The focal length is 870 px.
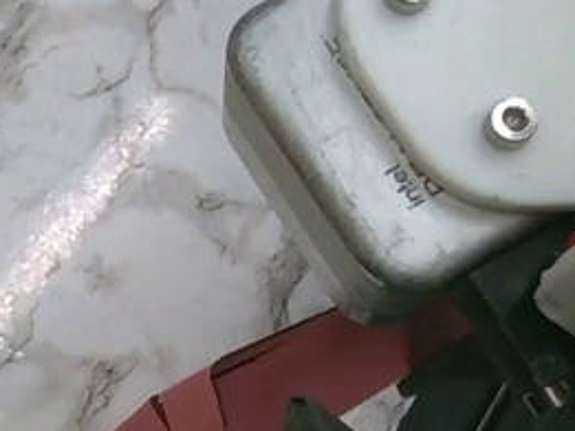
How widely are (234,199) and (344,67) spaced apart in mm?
283

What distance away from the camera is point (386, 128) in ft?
0.337

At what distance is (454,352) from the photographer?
225 millimetres

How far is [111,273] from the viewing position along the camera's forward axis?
355 millimetres

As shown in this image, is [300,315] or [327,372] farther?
[300,315]

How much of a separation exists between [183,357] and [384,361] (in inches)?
5.65

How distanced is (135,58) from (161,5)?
0.032 meters

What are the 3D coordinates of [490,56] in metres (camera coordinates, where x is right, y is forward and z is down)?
(0.022, 0.103, -0.018)

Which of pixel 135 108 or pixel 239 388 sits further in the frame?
pixel 135 108

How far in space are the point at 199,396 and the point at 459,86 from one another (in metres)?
0.109

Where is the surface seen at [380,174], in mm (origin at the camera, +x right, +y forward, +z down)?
(10, 101, -4)

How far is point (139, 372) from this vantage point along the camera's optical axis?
34.4 centimetres

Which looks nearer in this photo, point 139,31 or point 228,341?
point 228,341

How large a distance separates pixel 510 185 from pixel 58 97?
0.306 m

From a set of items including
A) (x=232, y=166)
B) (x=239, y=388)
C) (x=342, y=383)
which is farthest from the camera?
(x=232, y=166)

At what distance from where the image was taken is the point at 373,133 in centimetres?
10.3

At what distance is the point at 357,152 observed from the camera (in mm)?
102

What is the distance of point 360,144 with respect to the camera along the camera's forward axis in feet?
0.335

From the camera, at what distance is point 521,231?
101 millimetres

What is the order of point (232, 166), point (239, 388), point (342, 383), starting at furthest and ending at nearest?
point (232, 166) → point (342, 383) → point (239, 388)

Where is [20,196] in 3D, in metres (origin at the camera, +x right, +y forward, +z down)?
(-0.112, 0.353, -0.008)

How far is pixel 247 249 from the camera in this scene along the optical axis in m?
0.380
